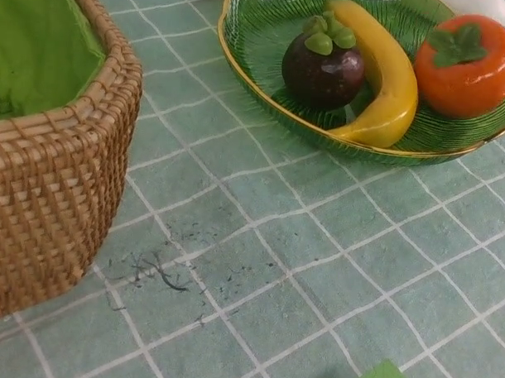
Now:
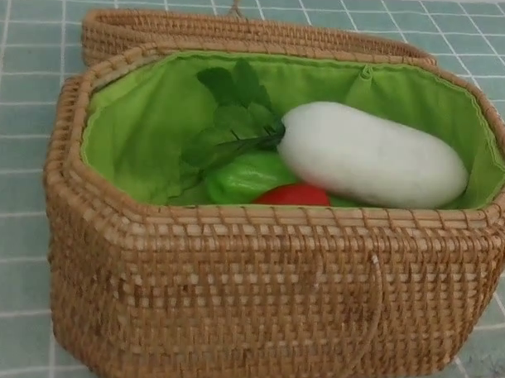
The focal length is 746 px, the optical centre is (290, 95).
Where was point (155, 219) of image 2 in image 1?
out of view
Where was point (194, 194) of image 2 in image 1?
out of view
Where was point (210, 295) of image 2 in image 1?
out of view
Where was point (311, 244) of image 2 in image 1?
out of view
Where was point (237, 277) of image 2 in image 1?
out of view
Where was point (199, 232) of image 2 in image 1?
out of view
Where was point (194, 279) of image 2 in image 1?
out of view
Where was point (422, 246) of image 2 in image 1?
out of view
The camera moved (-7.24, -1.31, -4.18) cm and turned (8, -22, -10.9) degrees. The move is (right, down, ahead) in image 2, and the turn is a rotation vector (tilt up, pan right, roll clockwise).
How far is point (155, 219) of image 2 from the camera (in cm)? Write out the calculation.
In image 1: out of view, so can't triangulate
Depth by eye ≈ 35.5 cm
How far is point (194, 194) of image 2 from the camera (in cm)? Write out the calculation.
In image 1: out of view, so can't triangulate
Depth by eye ≈ 46.7 cm
